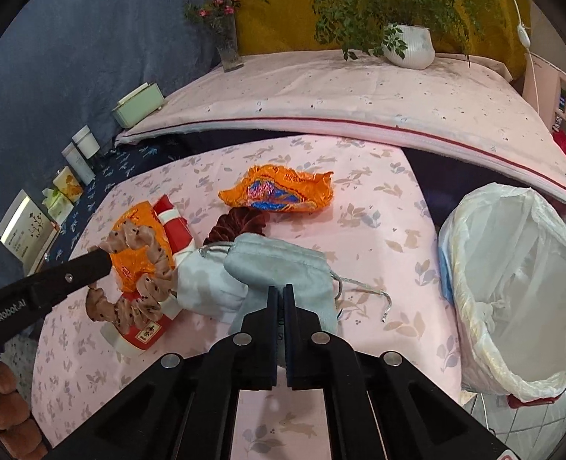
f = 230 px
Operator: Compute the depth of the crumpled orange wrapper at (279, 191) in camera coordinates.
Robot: 10.6 in, roughly.
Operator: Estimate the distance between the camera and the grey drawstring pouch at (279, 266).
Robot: 5.6 in.
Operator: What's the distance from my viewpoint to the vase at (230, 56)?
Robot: 31.7 in from the camera.
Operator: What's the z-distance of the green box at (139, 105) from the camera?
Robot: Somewhere near 24.8 in.
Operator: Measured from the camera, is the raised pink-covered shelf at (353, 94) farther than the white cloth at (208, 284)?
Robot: Yes
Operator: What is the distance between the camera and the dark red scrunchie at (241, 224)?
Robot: Somewhere near 9.5 in.
